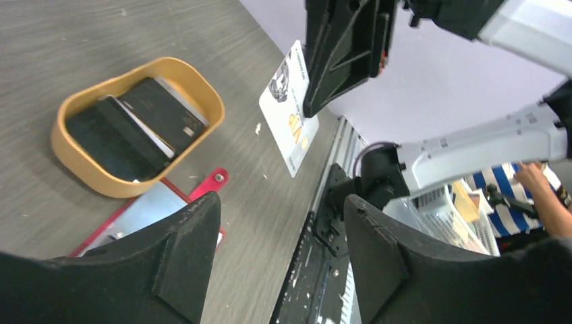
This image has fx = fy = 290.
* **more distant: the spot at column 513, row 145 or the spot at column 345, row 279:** the spot at column 345, row 279
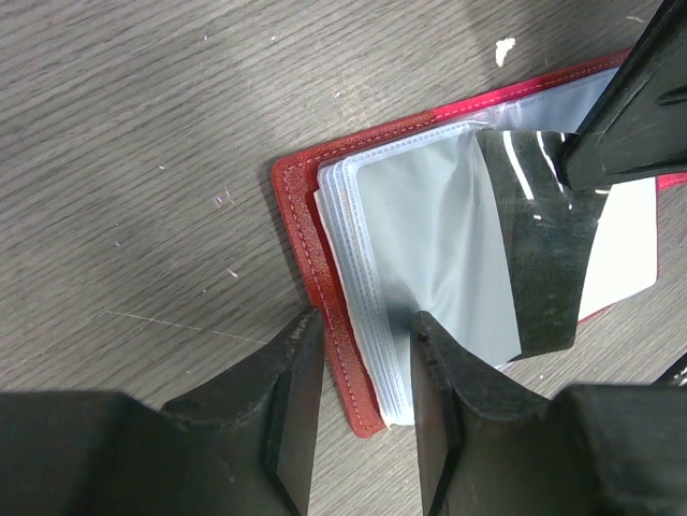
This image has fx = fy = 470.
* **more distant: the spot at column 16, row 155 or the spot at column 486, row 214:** the spot at column 486, row 214
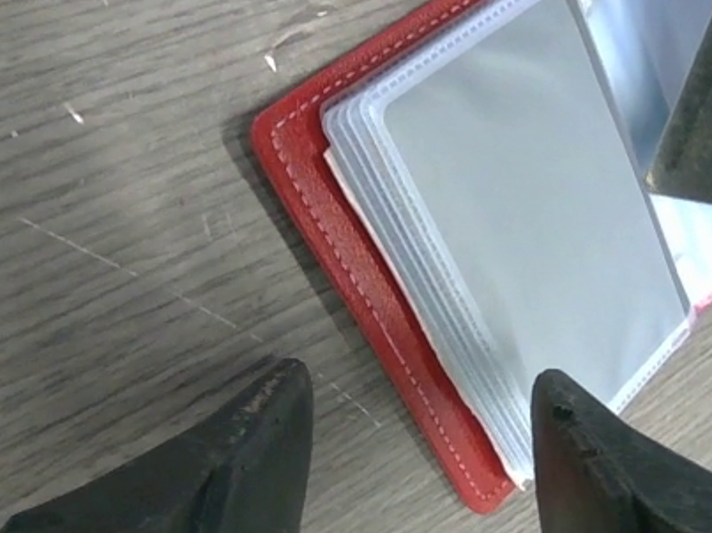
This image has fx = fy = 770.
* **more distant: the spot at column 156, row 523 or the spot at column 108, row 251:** the spot at column 108, row 251
